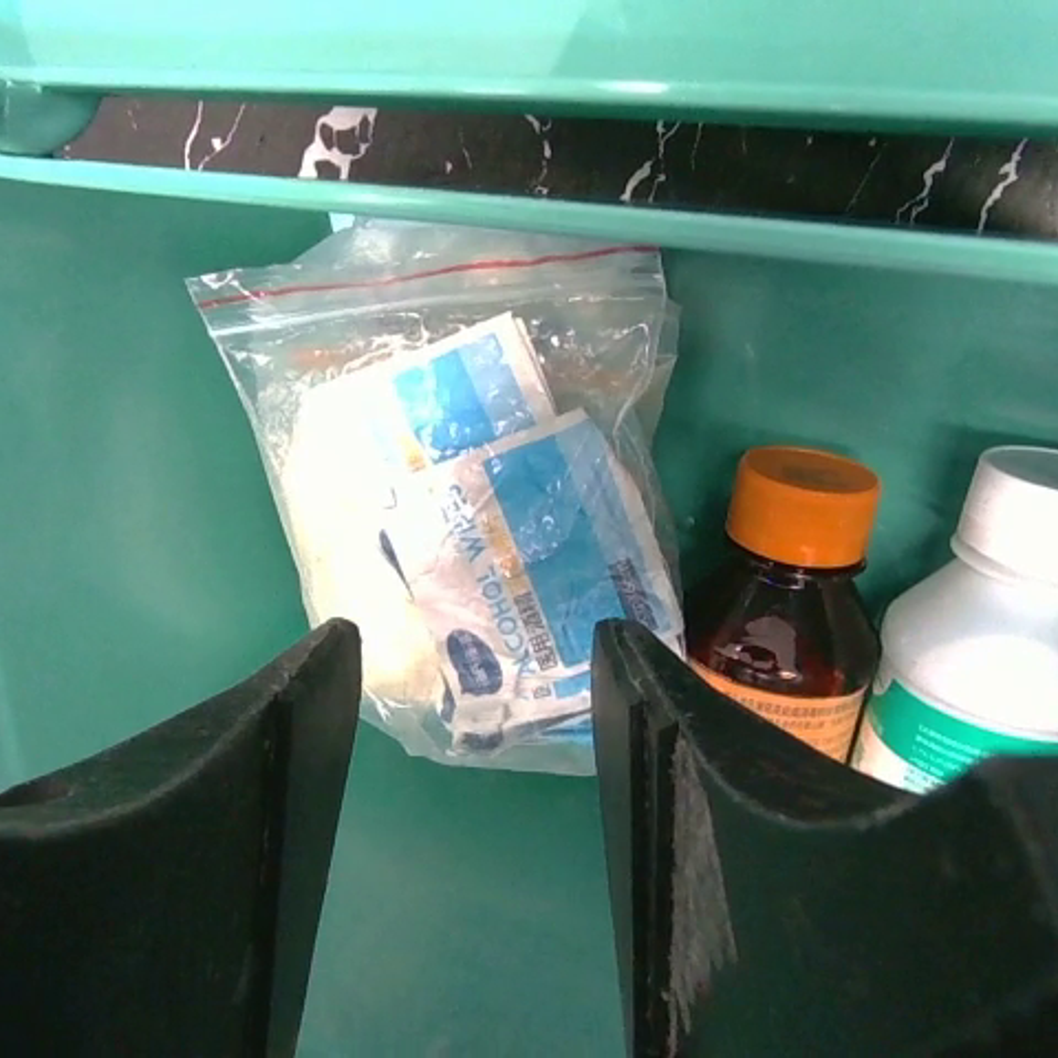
In photo terms, if a rope tied to the white bottle at (1017, 640) is pulled leftwards, does the white bottle at (1017, 640) move away from the centre or toward the centre?
toward the centre

To drag a cursor across this photo from the white bottle at (1017, 640) to the orange cap at (803, 510), which way would you move the mouse, left or right?
left

